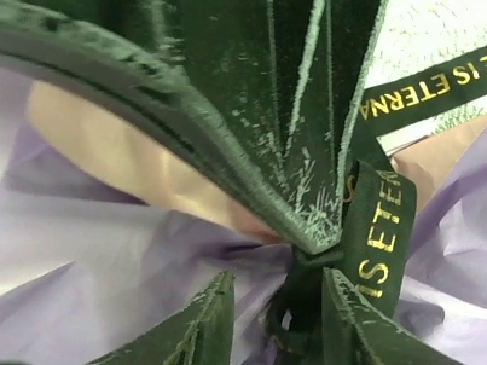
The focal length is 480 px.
<question>What's the camera depth reading for the thin lilac-purple paper at (22, 260)? Roughly is fine.</question>
<answer>4 inches</answer>
<question>Would the gripper have to move left or right to meet the thin lilac-purple paper at (22, 260)?</question>
<answer>left</answer>
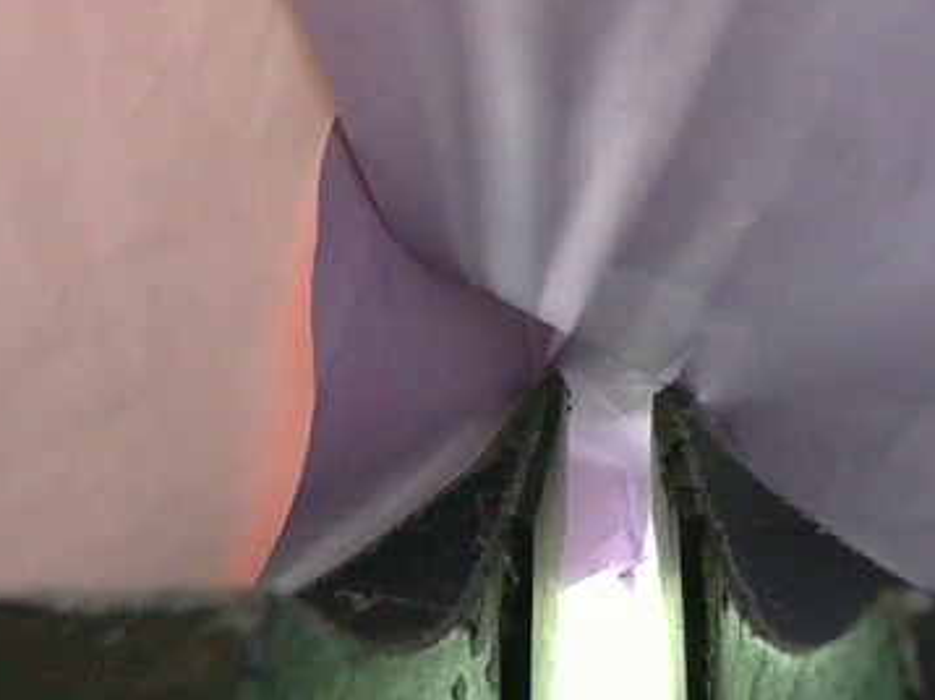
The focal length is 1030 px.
<question>What's the camera depth reading for the thin lilac-purple paper at (925, 50)? Roughly is fine.</question>
<answer>4 inches</answer>
<question>Would the gripper have to move left or right to meet the thin lilac-purple paper at (925, 50)?</question>
<answer>right</answer>
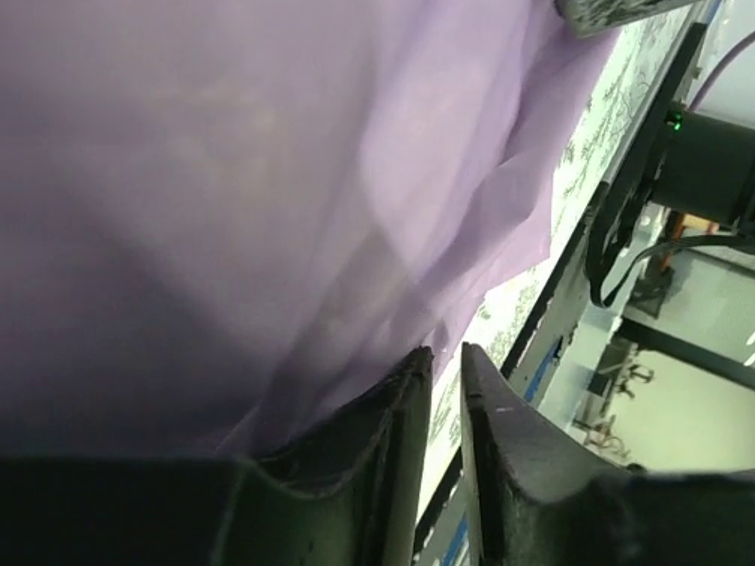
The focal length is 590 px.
<question>What's the camera depth reading for the thin lilac-purple paper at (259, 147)? Roughly is fine.</question>
<answer>3 inches</answer>
<question>Would the gripper have to move left or right to meet the thin lilac-purple paper?</question>
<answer>left</answer>
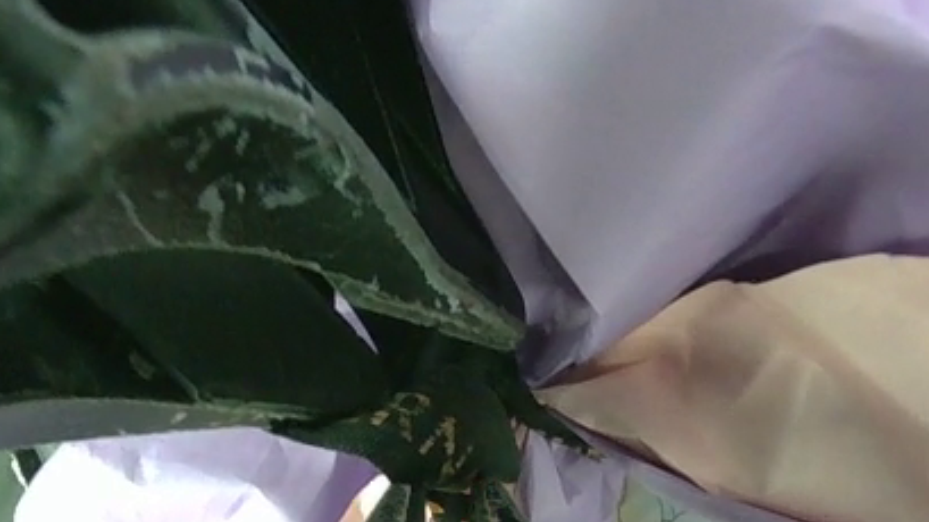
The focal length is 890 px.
<question>What's the camera depth reading for the thin lilac-purple paper at (691, 21)? Roughly is fine.</question>
<answer>3 inches</answer>
<question>Would the gripper have to move left or right to meet the thin lilac-purple paper at (691, 21)?</question>
<answer>right</answer>
